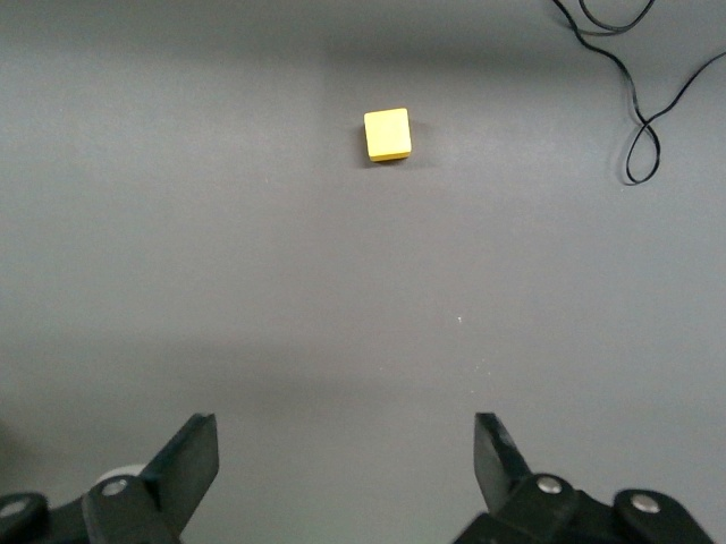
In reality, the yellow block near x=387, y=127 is 4.9 cm wide.
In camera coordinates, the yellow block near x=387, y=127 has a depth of 50.9 cm.
